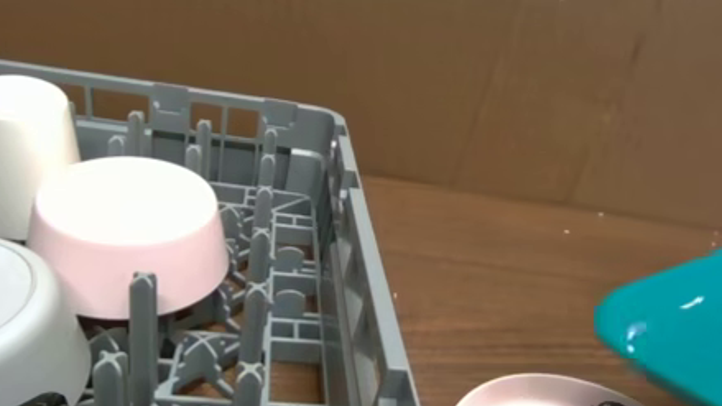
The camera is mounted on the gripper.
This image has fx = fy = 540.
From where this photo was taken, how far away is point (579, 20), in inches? 22.2 in
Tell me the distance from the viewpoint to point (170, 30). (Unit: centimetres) 55.8 cm
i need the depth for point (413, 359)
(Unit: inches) 14.3 in
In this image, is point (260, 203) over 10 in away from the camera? Yes
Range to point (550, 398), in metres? 0.343 m
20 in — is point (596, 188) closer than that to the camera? No
